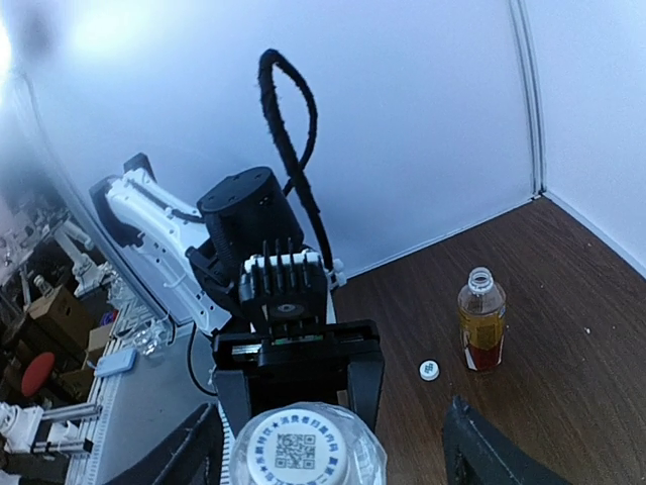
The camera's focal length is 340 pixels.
<question>Does the bottle at (480, 298) come after or before the image centre in a right-to-left scan?</question>
<answer>Before</answer>
<question>After trading the spots of the bottle at (480, 298) and the white cap at (297, 447), which way would the white cap at (297, 447) have moved in the picture, left or right?</question>
<answer>Right</answer>
<question>If depth keying removed only the more distant of the bottle at (480, 298) and the white cap at (297, 447), would the white cap at (297, 447) stay in the picture?</question>
<answer>Yes</answer>
